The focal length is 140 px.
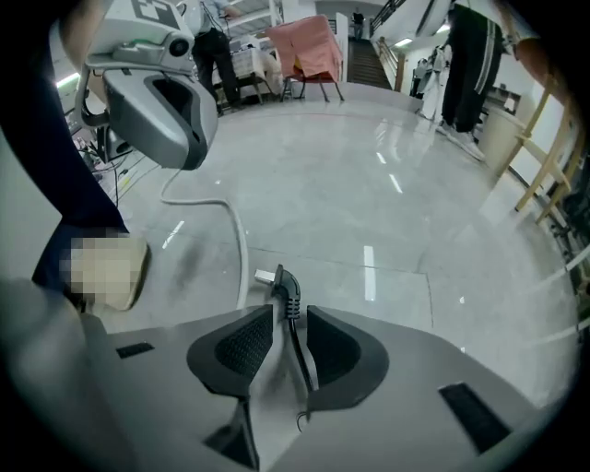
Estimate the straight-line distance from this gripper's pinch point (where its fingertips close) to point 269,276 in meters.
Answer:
0.028

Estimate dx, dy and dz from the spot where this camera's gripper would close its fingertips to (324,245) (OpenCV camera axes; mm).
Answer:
(41, -43, 39)

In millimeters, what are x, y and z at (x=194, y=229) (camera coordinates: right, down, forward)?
(-140, -11, 174)

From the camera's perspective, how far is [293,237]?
0.154 meters

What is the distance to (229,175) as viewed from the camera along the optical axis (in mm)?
246

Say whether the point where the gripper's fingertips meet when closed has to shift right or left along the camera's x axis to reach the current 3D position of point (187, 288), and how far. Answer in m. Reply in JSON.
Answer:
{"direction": "left", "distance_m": 0.108}

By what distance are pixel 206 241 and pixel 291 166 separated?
0.194 m

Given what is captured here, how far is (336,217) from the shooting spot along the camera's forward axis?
0.545 ft

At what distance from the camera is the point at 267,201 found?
0.191m

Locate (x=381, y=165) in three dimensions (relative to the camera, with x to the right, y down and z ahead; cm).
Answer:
(18.0, -14.5, 23.7)

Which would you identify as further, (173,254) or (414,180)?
(414,180)

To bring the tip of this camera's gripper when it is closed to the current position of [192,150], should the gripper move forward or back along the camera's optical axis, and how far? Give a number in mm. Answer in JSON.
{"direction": "back", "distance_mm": 41}

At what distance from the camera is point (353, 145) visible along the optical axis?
0.975 feet

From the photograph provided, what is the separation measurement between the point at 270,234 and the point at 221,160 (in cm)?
27.3

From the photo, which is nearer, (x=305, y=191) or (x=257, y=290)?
(x=257, y=290)

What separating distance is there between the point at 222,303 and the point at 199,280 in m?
0.040

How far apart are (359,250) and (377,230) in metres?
0.040

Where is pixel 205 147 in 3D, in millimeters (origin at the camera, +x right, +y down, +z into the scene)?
(-56, -57, 72)

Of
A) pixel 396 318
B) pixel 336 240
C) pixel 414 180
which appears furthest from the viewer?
pixel 414 180

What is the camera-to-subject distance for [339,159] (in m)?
0.250

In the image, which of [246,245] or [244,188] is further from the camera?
[244,188]

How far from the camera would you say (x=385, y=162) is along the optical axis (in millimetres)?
244

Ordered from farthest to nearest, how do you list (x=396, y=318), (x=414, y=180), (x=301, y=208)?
1. (x=414, y=180)
2. (x=301, y=208)
3. (x=396, y=318)

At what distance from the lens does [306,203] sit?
0.602 ft

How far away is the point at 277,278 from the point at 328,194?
0.138 m

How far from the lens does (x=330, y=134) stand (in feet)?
1.156

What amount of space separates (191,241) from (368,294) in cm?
21.4
